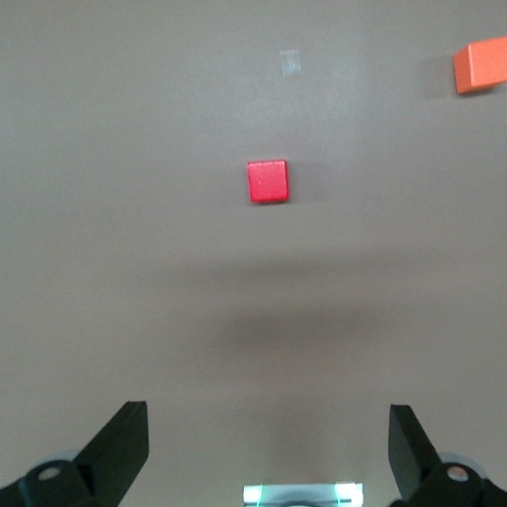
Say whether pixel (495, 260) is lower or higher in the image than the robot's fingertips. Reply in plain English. In the image, pixel (495, 260) appears higher than the robot's fingertips.
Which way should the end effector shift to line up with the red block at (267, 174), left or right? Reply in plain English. For alignment with the red block at (267, 174), the direction of travel is left.
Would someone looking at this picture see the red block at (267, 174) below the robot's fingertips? No.
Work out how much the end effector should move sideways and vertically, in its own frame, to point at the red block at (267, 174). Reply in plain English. The alignment correction needed for the red block at (267, 174) in the gripper's own frame is 25 millimeters left and 135 millimeters up.
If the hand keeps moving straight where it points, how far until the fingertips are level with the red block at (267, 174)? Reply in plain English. Only counting the approach direction, the red block at (267, 174) is forward of the fingertip plane by 361 millimeters.
